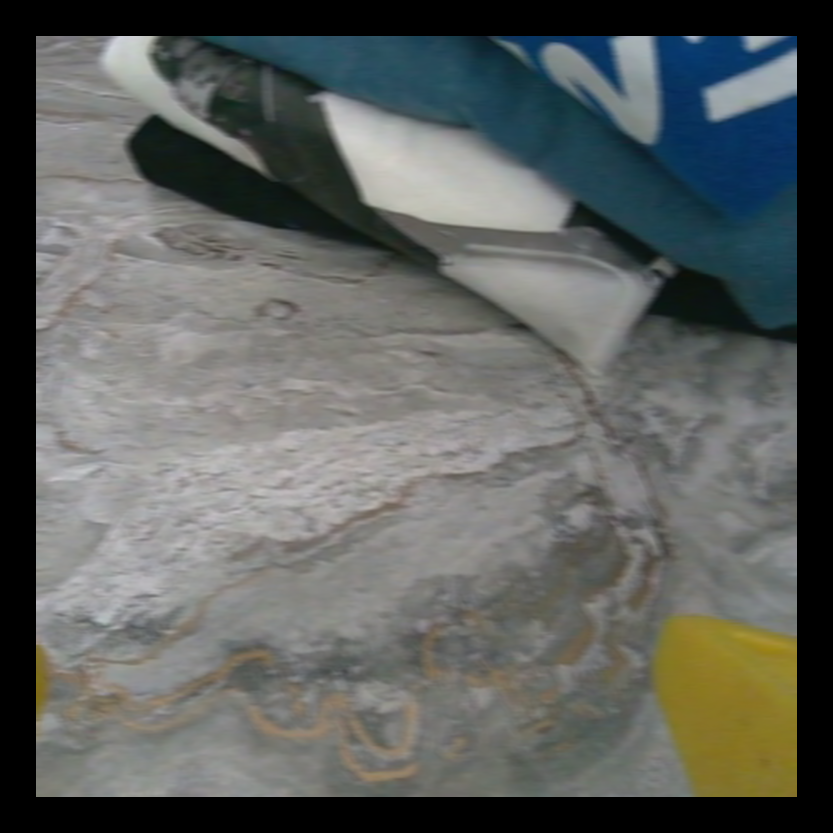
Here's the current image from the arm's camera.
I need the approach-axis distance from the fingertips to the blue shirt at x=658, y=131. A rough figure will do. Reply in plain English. Approx. 8cm.
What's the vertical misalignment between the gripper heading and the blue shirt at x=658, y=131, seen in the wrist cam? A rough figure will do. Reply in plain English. You need 7cm up.
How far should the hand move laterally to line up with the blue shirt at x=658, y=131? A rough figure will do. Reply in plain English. About 7cm to the right.
